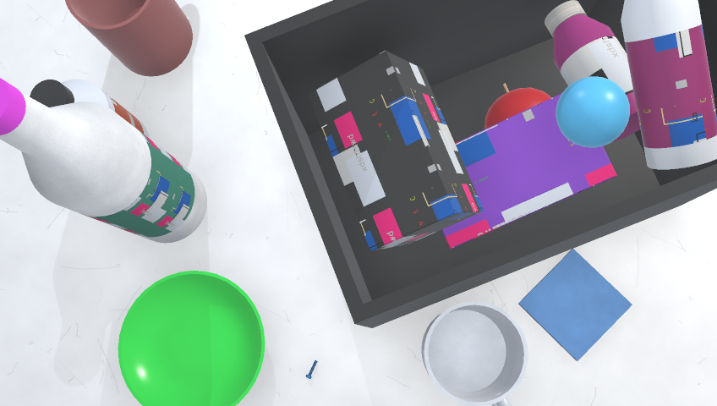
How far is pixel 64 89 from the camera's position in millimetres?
554

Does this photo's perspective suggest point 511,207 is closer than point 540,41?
Yes

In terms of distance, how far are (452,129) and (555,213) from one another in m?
0.121

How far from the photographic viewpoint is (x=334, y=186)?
0.664m

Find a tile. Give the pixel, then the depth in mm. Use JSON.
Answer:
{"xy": [575, 304], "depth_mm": 626}

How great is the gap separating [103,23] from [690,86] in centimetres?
51.4

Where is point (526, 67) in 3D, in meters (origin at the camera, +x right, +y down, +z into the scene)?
(0.159, -0.129, 0.673)

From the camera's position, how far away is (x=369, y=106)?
49.0 cm

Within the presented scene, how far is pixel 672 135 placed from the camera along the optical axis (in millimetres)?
467

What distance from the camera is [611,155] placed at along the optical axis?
2.138 feet

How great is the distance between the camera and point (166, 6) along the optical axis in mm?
628

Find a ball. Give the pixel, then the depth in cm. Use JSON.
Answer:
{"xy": [593, 112], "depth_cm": 47.3}

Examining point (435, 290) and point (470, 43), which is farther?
point (470, 43)

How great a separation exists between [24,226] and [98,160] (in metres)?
0.267

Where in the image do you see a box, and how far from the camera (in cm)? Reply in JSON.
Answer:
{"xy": [394, 151], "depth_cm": 48.2}

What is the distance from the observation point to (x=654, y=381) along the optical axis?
2.020 ft

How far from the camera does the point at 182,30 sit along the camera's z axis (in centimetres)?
67.3

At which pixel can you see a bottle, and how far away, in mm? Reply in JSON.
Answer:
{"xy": [102, 167], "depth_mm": 469}

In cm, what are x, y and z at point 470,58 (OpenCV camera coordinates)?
(10.2, -13.1, 64.4)

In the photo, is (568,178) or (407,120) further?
(568,178)

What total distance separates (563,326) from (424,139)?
0.252m
